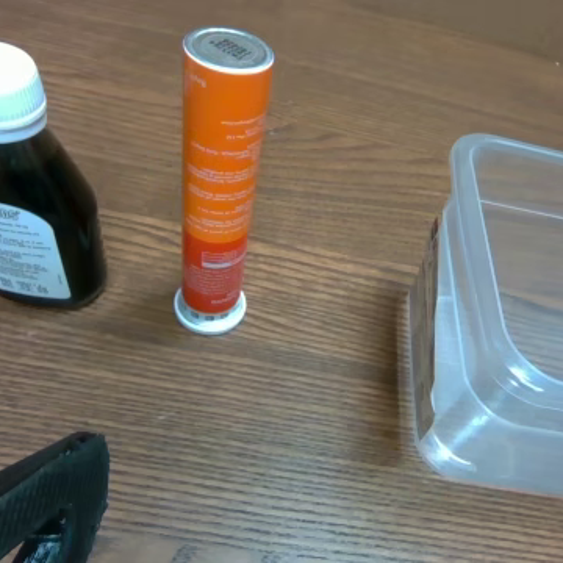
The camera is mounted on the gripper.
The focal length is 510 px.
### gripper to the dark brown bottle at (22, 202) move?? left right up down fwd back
118 mm left, 18 mm up and 106 mm forward to get there.

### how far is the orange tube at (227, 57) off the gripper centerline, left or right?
36 mm left or so.

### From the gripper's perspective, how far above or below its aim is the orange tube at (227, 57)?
Roughly 66 mm up.

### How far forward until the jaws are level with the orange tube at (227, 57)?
94 mm more.

